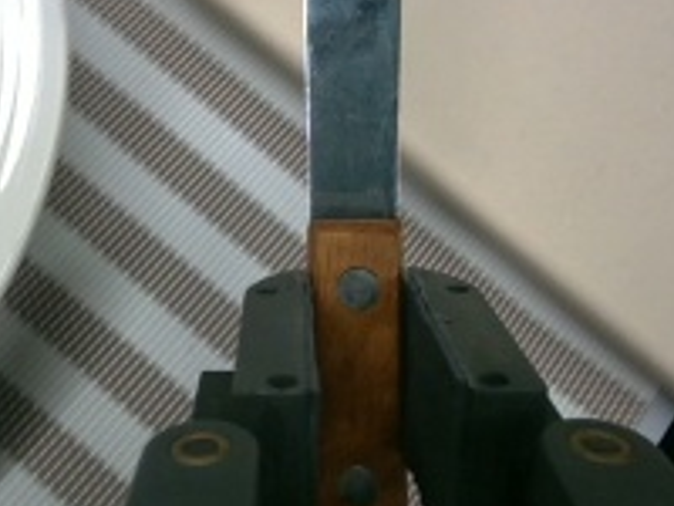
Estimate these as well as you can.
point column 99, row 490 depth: 15.0cm.
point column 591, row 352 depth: 18.5cm.
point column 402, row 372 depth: 9.3cm.
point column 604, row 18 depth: 21.6cm.
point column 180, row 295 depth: 16.8cm.
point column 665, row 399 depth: 18.5cm.
